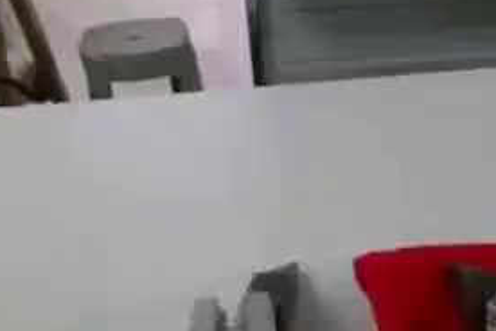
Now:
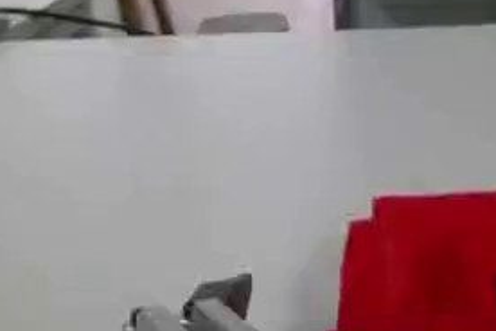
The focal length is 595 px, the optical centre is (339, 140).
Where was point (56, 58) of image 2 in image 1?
out of view
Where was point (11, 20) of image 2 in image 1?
out of view
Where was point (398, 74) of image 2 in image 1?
[399, 178]
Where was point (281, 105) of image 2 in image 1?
[213, 271]
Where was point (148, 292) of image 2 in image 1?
out of view
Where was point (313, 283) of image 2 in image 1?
out of view
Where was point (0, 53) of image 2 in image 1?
out of view
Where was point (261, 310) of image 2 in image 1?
out of view
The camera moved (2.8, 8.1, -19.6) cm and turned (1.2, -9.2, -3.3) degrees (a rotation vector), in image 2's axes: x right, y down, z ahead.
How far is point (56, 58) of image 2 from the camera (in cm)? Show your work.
Match in image 1: out of view, so can't triangulate
Depth ≈ 55.0 cm
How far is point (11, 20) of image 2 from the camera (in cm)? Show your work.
Match in image 1: out of view, so can't triangulate
Depth ≈ 66.7 cm
